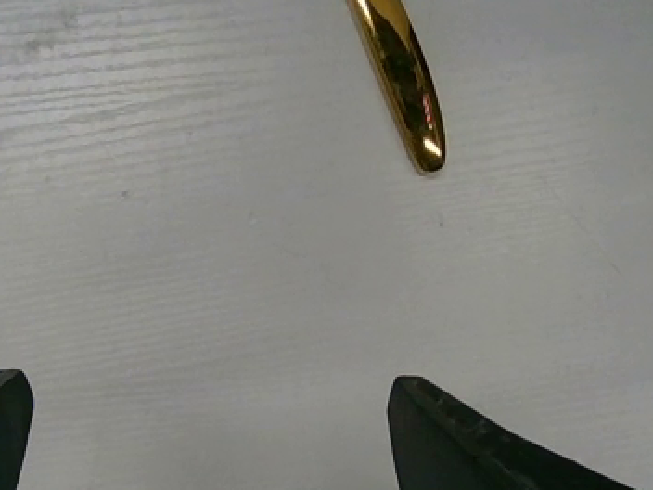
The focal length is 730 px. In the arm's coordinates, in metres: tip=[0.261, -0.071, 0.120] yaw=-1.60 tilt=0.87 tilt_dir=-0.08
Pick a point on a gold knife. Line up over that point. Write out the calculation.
Gold knife: at (383, 26)
Going straight down, the gripper lands at: (199, 348)
Error right in the image ≈ 0.063 m
Error up in the image ≈ 0.112 m
Image right, in the arm's axes = (cos(yaw), sin(yaw)) = (cos(-1.60), sin(-1.60)) = (-0.029, -1.000)
Image up, in the arm's axes = (-sin(yaw), cos(yaw)) = (1.000, -0.029)
Move = error right × image right + error up × image up = 0.063 × (-0.029, -1.000) + 0.112 × (1.000, -0.029) = (0.110, -0.066) m
Goal = tip + move = (0.261, -0.071) + (0.110, -0.066) = (0.371, -0.137) m
Distance to move = √(0.110² + (-0.066)²) = 0.128 m
Lined up already (within 0.02 m)? 0.128 ≥ 0.02, so no
